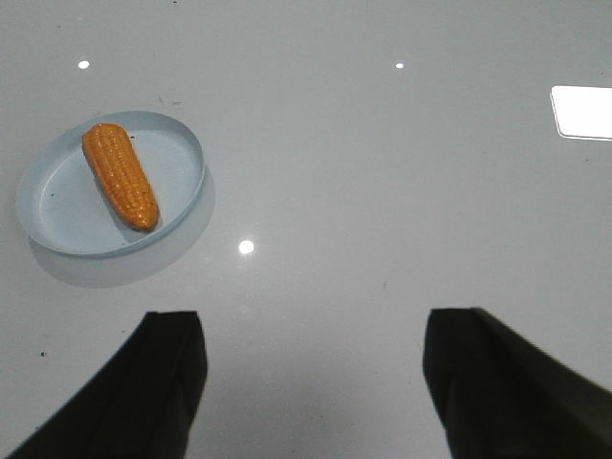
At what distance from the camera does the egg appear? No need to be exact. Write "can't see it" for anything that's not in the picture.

can't see it

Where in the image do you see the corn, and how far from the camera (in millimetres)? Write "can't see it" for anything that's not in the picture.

(120, 175), 440 mm

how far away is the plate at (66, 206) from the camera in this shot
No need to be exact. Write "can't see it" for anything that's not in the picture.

474 mm

